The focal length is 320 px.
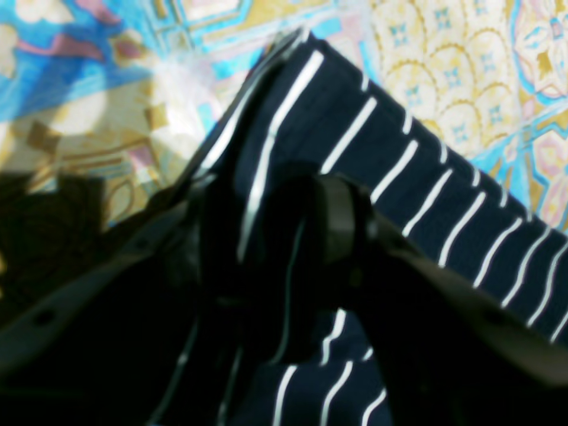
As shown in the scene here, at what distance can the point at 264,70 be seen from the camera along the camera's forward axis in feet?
0.390

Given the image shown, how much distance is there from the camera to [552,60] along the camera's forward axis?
0.196m

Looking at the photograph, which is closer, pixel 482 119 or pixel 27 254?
pixel 27 254

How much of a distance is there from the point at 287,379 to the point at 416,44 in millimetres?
162

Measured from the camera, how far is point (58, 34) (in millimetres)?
96

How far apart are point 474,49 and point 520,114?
5.3 cm

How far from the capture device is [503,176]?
19.0 cm

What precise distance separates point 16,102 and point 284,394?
14.0cm

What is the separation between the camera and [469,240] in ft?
0.560

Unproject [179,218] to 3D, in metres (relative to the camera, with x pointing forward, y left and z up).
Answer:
(0.090, 0.029, -0.001)

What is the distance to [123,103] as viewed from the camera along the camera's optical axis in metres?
0.105

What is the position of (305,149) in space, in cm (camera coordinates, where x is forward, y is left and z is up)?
(12.5, -0.8, 2.4)

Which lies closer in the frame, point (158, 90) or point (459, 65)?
point (158, 90)

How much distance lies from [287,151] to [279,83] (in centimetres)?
2.4

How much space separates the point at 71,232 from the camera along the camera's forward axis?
0.102 m

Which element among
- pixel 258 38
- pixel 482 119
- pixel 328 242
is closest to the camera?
pixel 328 242

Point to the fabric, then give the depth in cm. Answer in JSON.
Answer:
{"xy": [425, 194], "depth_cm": 15.3}

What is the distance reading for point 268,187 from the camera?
0.120m
